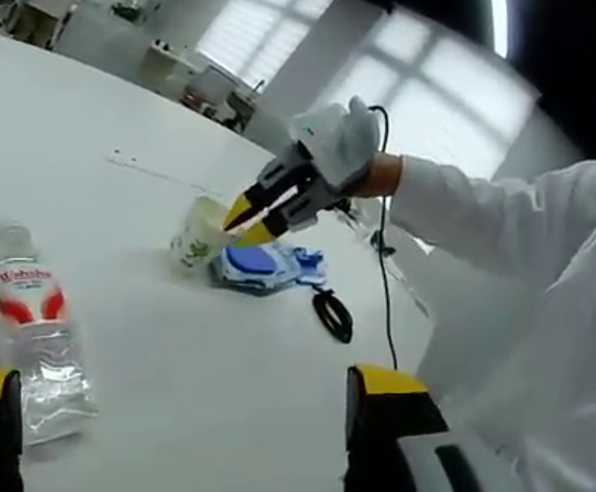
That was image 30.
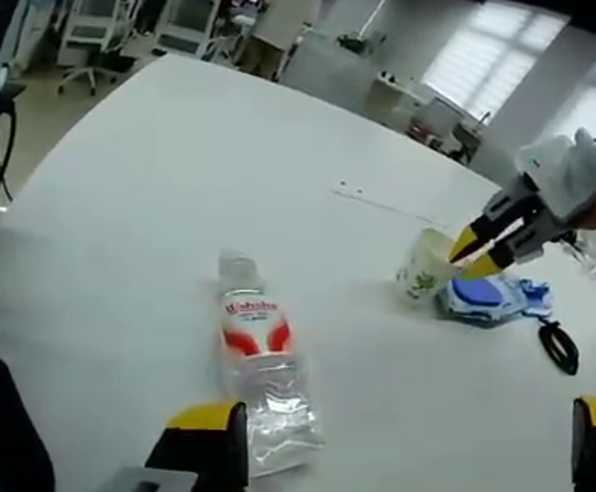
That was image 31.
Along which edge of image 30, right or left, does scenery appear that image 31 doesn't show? right
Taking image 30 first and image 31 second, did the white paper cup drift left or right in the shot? right
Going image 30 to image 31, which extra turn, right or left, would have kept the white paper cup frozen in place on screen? right
